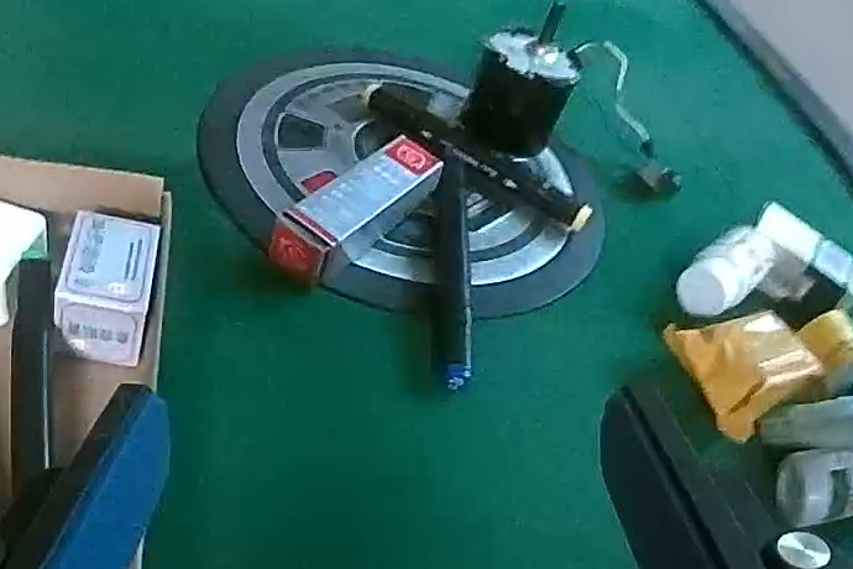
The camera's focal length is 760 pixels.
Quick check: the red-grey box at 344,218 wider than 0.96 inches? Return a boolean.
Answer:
true
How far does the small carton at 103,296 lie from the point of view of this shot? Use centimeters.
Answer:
25.7 centimeters
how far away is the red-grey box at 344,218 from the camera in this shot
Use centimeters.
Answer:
34.1 centimeters
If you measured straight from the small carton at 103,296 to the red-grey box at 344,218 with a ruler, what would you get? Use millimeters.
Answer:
120 millimeters
